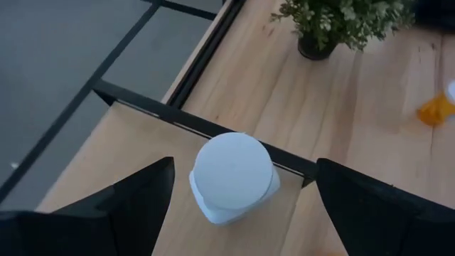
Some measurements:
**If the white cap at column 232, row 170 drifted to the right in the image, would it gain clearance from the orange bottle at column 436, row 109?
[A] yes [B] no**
[B]

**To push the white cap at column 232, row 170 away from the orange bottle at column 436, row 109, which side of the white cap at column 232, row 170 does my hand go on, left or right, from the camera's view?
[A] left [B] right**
[B]

